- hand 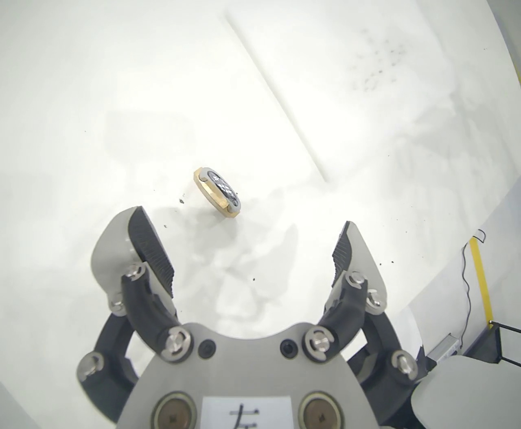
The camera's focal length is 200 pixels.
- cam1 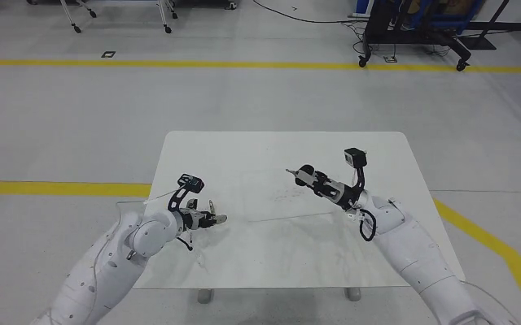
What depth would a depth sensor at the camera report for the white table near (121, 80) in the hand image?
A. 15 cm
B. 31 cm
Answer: A
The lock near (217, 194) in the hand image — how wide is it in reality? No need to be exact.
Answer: 2 cm
